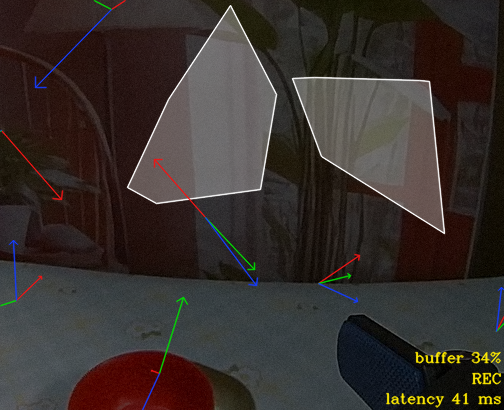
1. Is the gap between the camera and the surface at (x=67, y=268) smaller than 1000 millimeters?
Yes
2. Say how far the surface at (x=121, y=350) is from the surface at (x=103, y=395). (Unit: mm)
144
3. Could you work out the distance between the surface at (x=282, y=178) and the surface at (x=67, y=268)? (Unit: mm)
332
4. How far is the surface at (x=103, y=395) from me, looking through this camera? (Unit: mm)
449
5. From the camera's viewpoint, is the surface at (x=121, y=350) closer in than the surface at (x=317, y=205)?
Yes
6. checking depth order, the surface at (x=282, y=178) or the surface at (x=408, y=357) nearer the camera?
surface at (x=408, y=357)
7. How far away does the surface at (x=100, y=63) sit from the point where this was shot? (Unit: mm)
697
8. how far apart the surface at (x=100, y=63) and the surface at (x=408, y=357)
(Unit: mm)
670
